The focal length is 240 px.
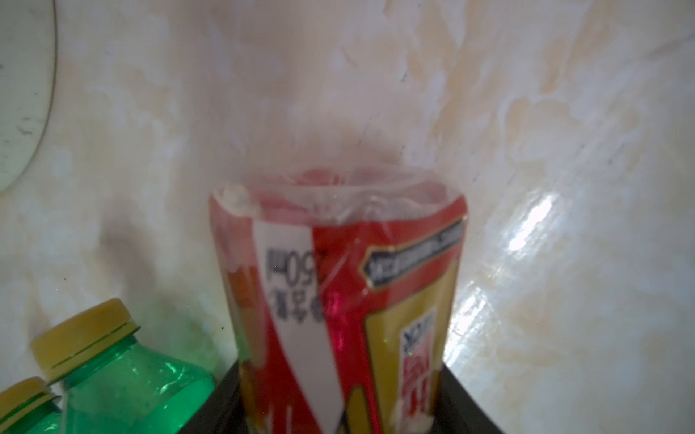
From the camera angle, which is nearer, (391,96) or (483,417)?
(483,417)

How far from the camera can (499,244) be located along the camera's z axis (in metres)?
0.09

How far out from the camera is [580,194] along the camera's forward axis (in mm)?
83

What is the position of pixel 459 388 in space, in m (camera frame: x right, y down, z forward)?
(0.032, 0.045, 0.064)

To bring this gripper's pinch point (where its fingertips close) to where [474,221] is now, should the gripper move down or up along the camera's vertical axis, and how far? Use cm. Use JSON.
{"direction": "up", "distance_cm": 4.5}

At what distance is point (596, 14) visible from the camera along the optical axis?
7.4 cm

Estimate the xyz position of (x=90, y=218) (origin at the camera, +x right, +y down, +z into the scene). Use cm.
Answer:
(-14.0, 0.7, 13.8)

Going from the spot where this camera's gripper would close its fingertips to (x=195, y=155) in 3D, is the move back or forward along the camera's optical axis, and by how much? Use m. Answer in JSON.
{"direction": "forward", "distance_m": 0.021}

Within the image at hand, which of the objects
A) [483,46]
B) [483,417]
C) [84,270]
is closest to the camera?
[483,417]

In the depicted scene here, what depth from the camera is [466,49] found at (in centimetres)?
8.3

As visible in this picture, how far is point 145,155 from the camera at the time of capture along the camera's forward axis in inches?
4.79

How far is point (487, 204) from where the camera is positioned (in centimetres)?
9.1

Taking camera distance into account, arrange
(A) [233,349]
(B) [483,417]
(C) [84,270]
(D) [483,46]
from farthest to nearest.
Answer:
(C) [84,270], (A) [233,349], (D) [483,46], (B) [483,417]

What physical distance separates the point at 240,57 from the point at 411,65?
0.07 m

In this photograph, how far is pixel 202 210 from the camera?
0.12m

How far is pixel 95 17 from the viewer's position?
0.375ft

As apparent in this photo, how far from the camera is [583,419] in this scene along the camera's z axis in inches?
3.81

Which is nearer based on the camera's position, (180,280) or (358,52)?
(358,52)

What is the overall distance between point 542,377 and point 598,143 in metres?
0.09

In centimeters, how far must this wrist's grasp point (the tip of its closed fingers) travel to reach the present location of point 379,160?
7.0

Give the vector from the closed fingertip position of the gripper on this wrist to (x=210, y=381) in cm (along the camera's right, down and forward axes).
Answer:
(-6.4, 3.4, 3.1)

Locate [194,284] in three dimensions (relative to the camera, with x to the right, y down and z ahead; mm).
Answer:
(-75, 38, 127)

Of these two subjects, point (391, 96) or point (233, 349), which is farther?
point (233, 349)

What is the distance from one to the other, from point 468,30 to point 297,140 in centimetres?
7.1

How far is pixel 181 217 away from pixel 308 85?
0.288ft

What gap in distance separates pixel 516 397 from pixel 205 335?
14.8cm

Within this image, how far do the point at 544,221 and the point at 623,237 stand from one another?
0.02m
